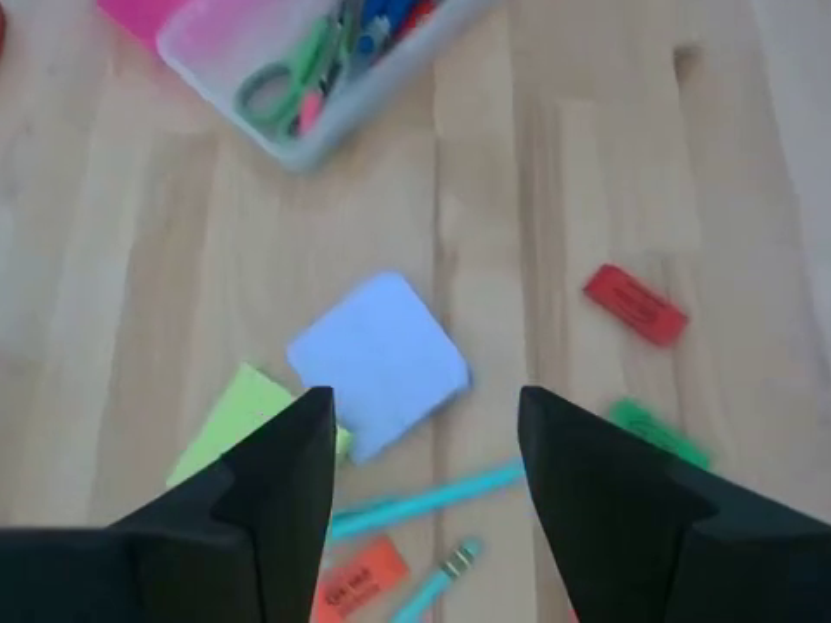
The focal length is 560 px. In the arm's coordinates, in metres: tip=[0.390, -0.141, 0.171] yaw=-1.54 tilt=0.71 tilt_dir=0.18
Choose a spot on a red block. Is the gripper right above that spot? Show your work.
Red block: pixel (618, 293)
Going straight down, the gripper lands at: (447, 478)
Error right in the image ≈ 0.090 m
Error up in the image ≈ 0.088 m
Image right, in the arm's axes = (cos(yaw), sin(yaw)) = (cos(-1.54), sin(-1.54)) = (0.031, -1.000)
Image up, in the arm's axes = (-sin(yaw), cos(yaw)) = (1.000, 0.031)
Move = error right * image right + error up * image up = 0.090 * (0.031, -1.000) + 0.088 * (1.000, 0.031) = (0.091, -0.087) m
Target = tip + move = (0.390, -0.141) + (0.091, -0.087) = (0.481, -0.228) m
Distance to move = sqrt(0.091^2 + (-0.087)^2) = 0.126 m
Lined up (within 0.02 m)? 0.126 >= 0.02, so no
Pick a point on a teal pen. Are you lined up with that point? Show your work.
Teal pen: pixel (456, 565)
Going straight down, the gripper lands at: (447, 478)
Error right in the image ≈ 0.003 m
Error up in the image ≈ -0.039 m
Image right, in the arm's axes = (cos(yaw), sin(yaw)) = (cos(-1.54), sin(-1.54)) = (0.031, -1.000)
Image up, in the arm's axes = (-sin(yaw), cos(yaw)) = (1.000, 0.031)
Move = error right * image right + error up * image up = 0.003 * (0.031, -1.000) + (-0.039) * (1.000, 0.031) = (-0.039, -0.004) m
Target = tip + move = (0.390, -0.141) + (-0.039, -0.004) = (0.351, -0.145) m
Distance to move = sqrt((-0.039)^2 + (-0.004)^2) = 0.039 m
Lined up (within 0.02 m)? 0.039 >= 0.02, so no
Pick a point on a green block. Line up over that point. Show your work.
Green block: pixel (629, 414)
Going straight down, the gripper lands at: (447, 478)
Error right in the image ≈ 0.087 m
Error up in the image ≈ 0.028 m
Image right, in the arm's axes = (cos(yaw), sin(yaw)) = (cos(-1.54), sin(-1.54)) = (0.031, -1.000)
Image up, in the arm's axes = (-sin(yaw), cos(yaw)) = (1.000, 0.031)
Move = error right * image right + error up * image up = 0.087 * (0.031, -1.000) + 0.028 * (1.000, 0.031) = (0.031, -0.086) m
Target = tip + move = (0.390, -0.141) + (0.031, -0.086) = (0.421, -0.227) m
Distance to move = sqrt(0.031^2 + (-0.086)^2) = 0.091 m
Lined up before moving (within 0.02 m)? 0.091 >= 0.02, so no
